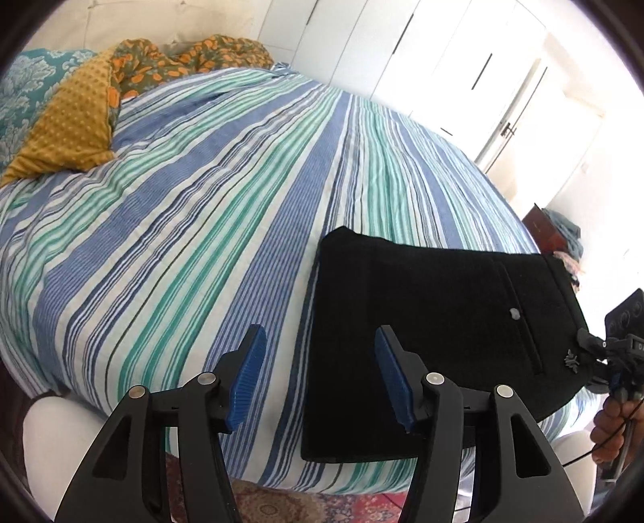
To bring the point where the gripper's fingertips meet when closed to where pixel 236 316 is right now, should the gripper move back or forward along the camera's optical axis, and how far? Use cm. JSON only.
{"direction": "forward", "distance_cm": 7.4}

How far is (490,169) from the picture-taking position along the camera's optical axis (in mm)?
2203

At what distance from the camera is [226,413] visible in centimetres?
6.2

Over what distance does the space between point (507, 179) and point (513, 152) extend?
1.292 ft

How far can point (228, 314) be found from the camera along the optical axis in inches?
8.00

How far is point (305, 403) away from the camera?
17.1 centimetres

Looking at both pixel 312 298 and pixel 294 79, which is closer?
pixel 312 298

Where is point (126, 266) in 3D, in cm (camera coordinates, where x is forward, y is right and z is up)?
(19.2, -19.2, -0.1)

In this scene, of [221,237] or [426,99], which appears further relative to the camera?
[426,99]

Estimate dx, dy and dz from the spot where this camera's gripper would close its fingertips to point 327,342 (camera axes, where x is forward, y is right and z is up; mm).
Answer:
(74, 7, -30)

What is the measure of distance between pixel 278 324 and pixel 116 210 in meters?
0.250

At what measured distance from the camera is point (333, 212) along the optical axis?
377mm

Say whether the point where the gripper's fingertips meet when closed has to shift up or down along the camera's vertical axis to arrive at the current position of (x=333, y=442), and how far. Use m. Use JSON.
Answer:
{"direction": "down", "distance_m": 0.088}

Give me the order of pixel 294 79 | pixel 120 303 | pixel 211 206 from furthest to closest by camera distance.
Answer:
pixel 294 79 → pixel 211 206 → pixel 120 303

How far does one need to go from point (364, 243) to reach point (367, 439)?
21.1 cm

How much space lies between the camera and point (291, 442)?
0.494ft

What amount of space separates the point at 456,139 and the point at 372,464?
2.576 meters

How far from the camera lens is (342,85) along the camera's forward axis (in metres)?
1.750

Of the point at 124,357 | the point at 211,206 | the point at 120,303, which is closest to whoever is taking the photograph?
the point at 124,357

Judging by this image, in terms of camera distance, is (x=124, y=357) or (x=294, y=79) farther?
(x=294, y=79)

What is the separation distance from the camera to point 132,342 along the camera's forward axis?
0.148m

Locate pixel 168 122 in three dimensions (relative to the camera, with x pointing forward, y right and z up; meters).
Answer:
(0.382, -0.315, 0.298)

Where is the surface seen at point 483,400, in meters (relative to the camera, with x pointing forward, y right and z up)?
(0.064, 0.058, -0.047)

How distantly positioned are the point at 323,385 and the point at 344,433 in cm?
4.3

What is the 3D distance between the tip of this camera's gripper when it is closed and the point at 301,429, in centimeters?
9.6

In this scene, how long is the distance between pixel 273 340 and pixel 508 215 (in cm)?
109.8

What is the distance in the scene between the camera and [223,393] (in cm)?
6.8
